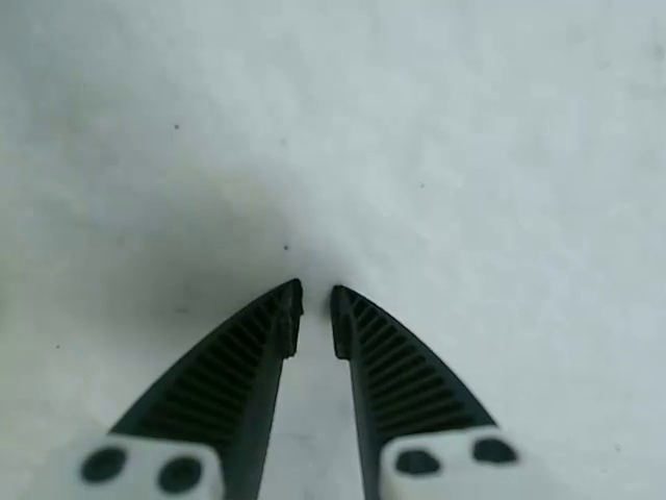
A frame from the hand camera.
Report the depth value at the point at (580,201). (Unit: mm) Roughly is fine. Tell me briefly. Roughly 112 millimetres.
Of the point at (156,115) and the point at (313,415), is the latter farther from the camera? Yes.
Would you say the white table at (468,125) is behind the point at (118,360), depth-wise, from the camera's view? No.
